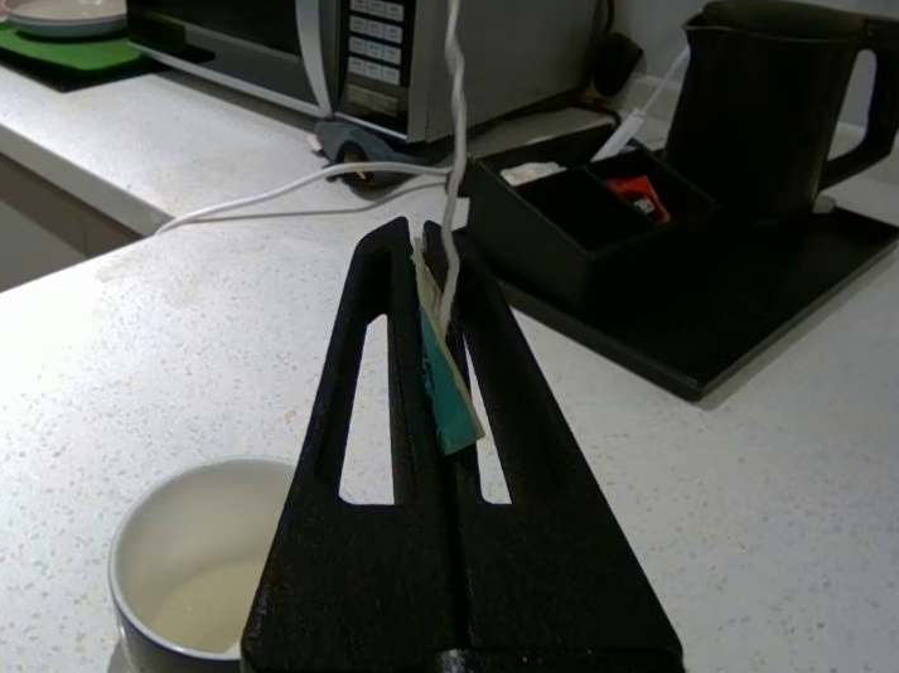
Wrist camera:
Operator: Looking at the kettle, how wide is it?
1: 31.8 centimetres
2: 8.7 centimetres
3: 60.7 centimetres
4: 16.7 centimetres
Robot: 4
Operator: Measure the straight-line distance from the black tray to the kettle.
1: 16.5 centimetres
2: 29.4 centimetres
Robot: 1
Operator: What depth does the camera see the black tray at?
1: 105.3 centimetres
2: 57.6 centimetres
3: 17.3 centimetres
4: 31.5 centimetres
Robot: 2
